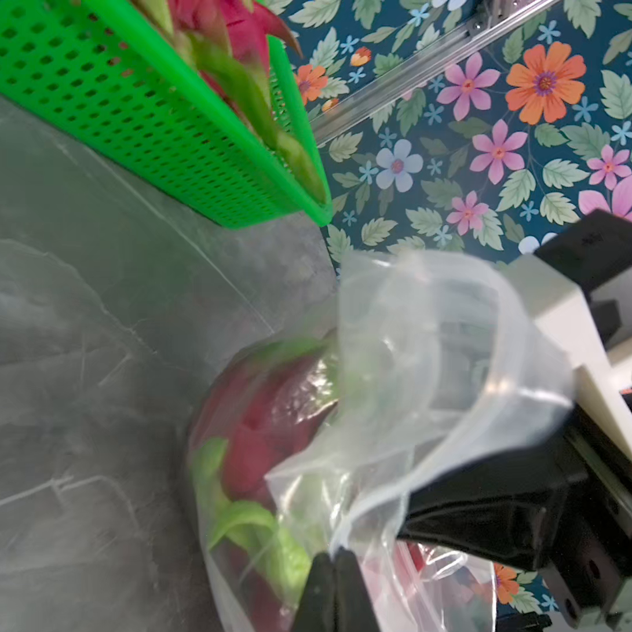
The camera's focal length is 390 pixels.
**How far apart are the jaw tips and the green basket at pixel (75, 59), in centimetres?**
Straight-line range from the fingertips to the green basket: 23 centimeters.

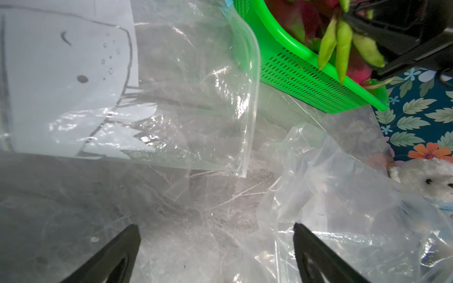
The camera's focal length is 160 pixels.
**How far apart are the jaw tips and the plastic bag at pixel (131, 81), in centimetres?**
Straight-line range from the fingertips to the plastic bag at pixel (131, 81): 11 centimeters.

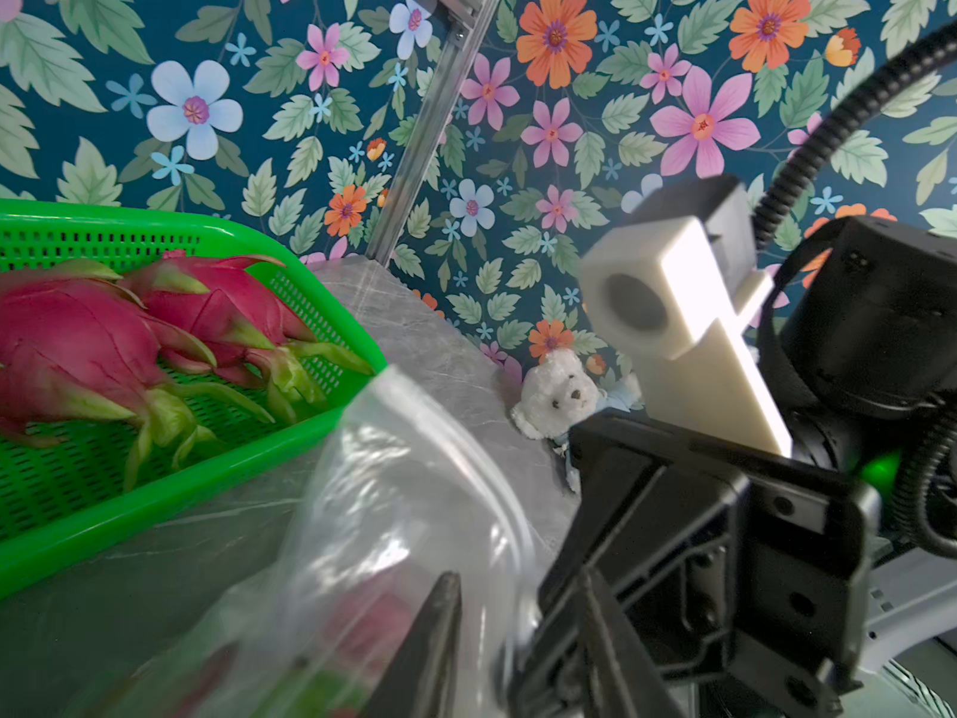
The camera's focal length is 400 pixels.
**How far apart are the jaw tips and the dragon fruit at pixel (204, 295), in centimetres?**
Straight-line range from the fingertips to the dragon fruit at pixel (204, 295): 38 centimeters.

